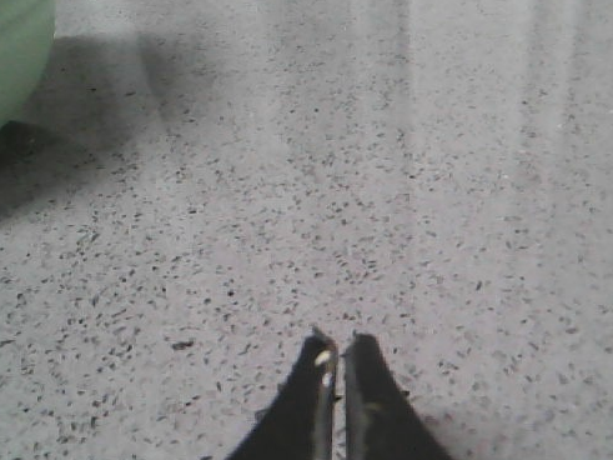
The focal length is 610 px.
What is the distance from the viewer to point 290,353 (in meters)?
0.170

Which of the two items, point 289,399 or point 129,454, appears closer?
point 289,399

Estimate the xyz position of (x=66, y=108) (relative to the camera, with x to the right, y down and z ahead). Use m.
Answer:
(-0.119, -0.061, 0.313)

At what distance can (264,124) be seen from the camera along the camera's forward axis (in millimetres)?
276

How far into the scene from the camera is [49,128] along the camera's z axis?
0.297 meters

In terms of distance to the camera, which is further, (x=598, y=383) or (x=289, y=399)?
(x=598, y=383)

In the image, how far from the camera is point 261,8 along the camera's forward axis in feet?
1.320

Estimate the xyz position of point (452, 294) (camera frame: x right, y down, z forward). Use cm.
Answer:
(4.3, 1.9, 18.0)

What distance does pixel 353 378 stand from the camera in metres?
0.095

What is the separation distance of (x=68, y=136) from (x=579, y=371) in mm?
237

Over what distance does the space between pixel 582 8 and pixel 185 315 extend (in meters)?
0.291

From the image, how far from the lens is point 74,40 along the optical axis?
39.0cm

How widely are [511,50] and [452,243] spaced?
0.515 feet

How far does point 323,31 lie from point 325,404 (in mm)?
303

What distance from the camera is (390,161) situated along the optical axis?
240 millimetres

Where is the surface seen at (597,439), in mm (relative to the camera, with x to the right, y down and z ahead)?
(67, 48, 139)

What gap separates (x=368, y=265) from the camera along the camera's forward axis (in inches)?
7.64

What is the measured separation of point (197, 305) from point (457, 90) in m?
0.163

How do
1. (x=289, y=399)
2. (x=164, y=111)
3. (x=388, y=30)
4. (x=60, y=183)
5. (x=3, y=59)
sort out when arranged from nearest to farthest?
1. (x=289, y=399)
2. (x=3, y=59)
3. (x=60, y=183)
4. (x=164, y=111)
5. (x=388, y=30)

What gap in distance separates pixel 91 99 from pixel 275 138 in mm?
112

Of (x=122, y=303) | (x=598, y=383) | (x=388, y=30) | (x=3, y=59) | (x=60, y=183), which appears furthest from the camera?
(x=388, y=30)

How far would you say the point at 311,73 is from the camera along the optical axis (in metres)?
0.314

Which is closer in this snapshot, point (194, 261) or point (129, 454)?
point (129, 454)
